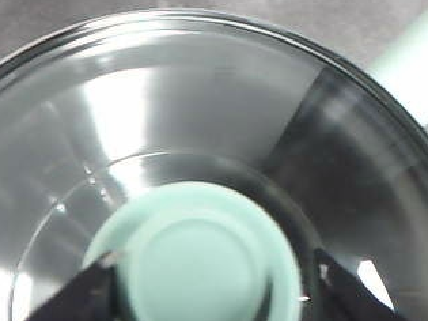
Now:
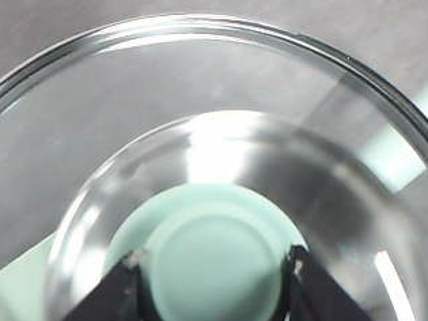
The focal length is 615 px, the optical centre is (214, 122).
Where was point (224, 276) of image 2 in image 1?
moved
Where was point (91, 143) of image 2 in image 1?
out of view
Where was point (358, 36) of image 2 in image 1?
out of view
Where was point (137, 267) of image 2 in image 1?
on the gripper
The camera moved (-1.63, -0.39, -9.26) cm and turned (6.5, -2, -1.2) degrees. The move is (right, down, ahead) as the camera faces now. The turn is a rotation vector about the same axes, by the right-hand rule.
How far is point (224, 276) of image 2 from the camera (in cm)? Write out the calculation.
In image 1: it moved, so can't triangulate
Estimated depth ~ 11.4 cm
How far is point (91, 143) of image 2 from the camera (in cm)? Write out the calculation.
In image 1: out of view, so can't triangulate
Estimated depth ~ 40.5 cm
